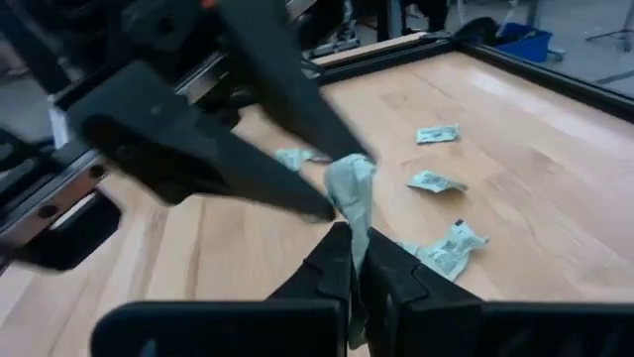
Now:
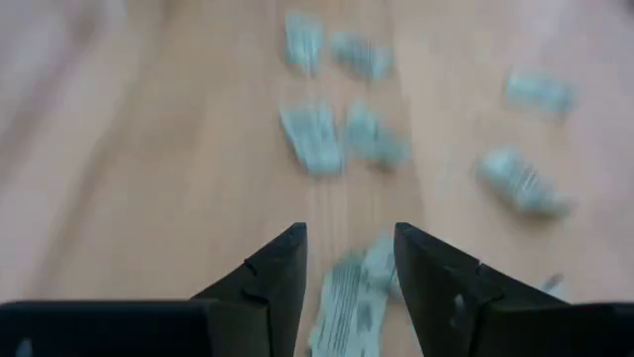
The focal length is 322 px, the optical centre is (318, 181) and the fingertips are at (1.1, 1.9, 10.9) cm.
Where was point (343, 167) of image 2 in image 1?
[331, 213]
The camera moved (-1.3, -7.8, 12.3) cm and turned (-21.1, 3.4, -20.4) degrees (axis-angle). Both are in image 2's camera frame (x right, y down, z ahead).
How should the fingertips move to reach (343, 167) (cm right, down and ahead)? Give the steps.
Same point in image 1: (331, 213)
Lens distortion: small
Corrected for the turn = (331, 213) rotated by (21.1, -3.4, 20.4) degrees = (321, 94)
Parallax in y = 94 - 167 = -73 px
Pixels from centre = 94 - 181 = -87 px
Depth = (focal length × move down - pixels from centre × move ahead) / parallax = (322 × (-7.8) - (-87) × 12.3) / (-73) = (-2511.6 - (-1070.1)) / (-73) = -1441.5 / (-73) = 19.7 cm
Right of the camera = (x - centre x) × depth / focal length = (343 - 318) × 19.7 / 322 = 1.5 cm
Down from the camera = (y - centre y) × depth / focal length = (167 - 181) × 19.7 / 322 = -0.9 cm
From the fingertips = (right, down, depth) - fingertips = (1.5, -0.9, 19.7) - (1.1, 1.9, 10.9) = (0.4, -2.8, 8.8) cm
Between the fingers? no
